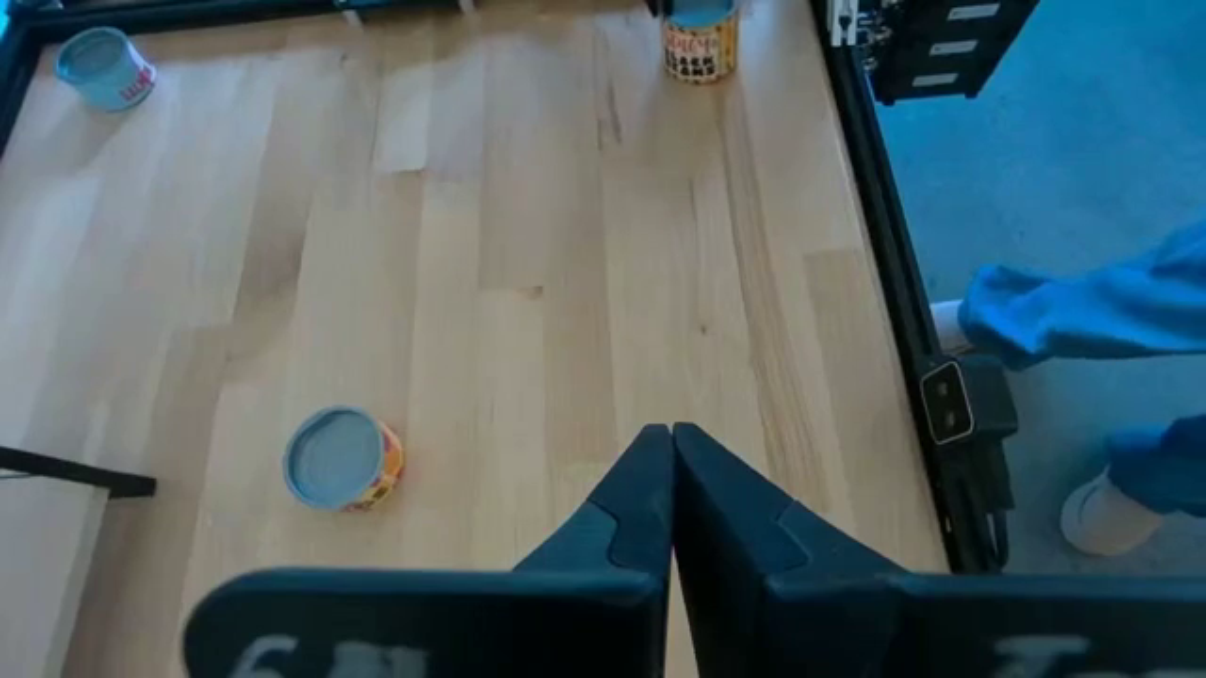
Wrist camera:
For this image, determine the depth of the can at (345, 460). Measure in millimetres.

378

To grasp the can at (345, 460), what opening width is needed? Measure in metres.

0.071

